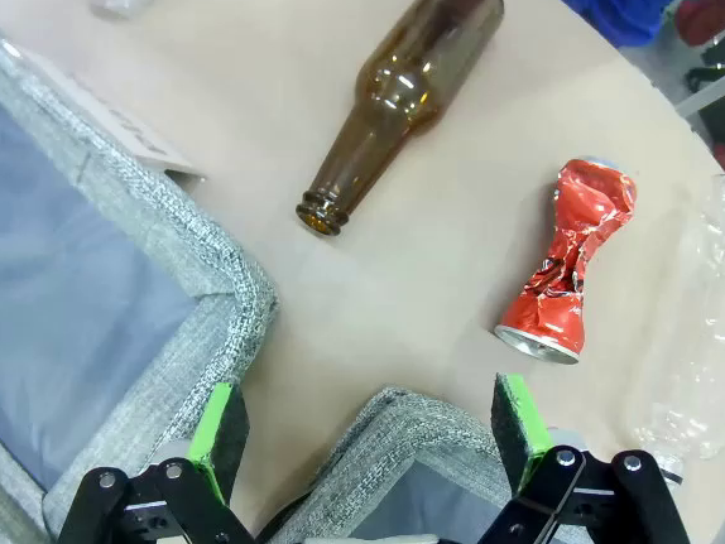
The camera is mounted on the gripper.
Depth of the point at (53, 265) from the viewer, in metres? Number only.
0.228

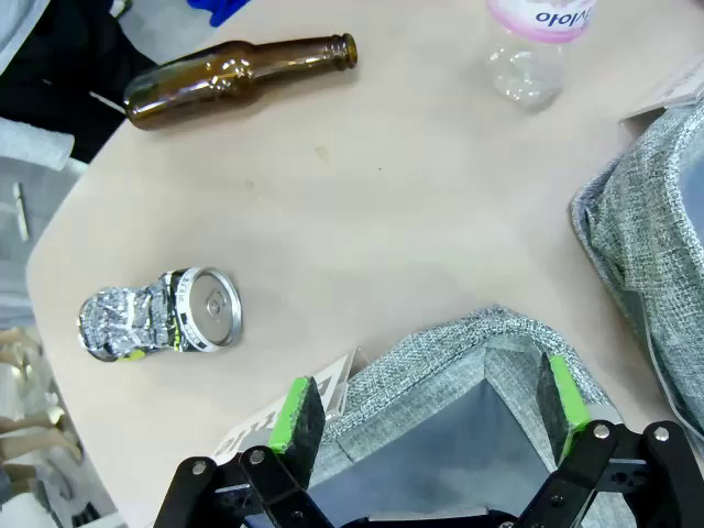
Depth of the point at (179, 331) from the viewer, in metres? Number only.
0.236

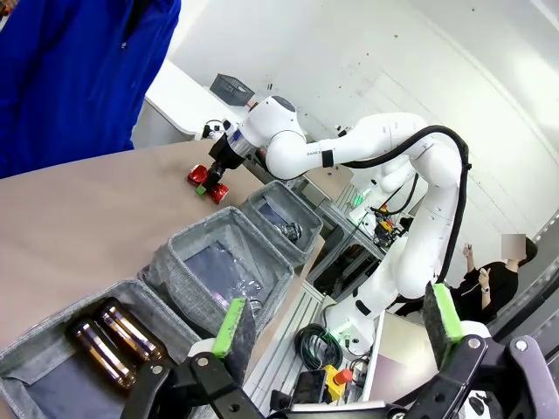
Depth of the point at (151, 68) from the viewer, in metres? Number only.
0.713

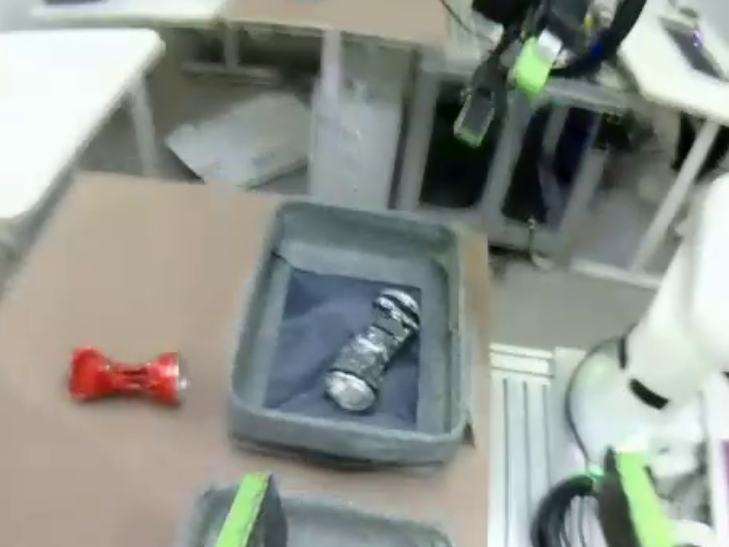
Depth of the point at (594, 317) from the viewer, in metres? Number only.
1.860

